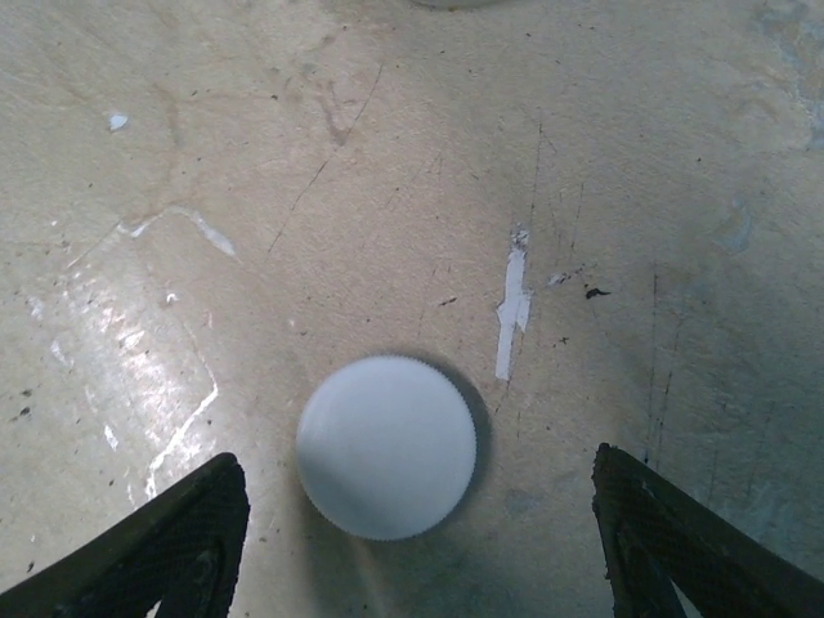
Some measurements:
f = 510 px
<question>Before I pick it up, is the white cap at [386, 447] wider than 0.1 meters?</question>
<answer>No</answer>
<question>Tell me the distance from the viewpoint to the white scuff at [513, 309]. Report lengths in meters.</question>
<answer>Approximately 0.124 meters</answer>
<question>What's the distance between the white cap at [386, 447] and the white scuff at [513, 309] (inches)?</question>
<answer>Approximately 1.8 inches</answer>
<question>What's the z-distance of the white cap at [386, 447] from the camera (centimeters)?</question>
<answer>Approximately 11.7 centimeters</answer>
